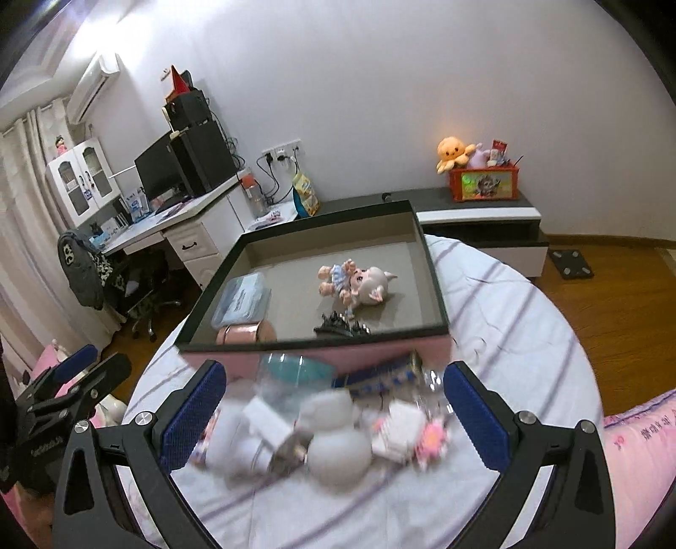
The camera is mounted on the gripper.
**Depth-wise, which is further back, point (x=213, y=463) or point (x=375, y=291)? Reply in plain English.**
Of point (x=213, y=463) and point (x=375, y=291), the one sitting further away is point (x=375, y=291).

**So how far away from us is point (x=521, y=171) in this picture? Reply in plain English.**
Looking through the camera, point (x=521, y=171) is about 39.7 inches away.

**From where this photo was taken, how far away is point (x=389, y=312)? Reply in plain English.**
Point (x=389, y=312) appears at a camera distance of 10.8 inches.

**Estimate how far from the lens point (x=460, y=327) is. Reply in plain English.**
Relative to the camera, point (x=460, y=327) sits at a depth of 9.1 inches.

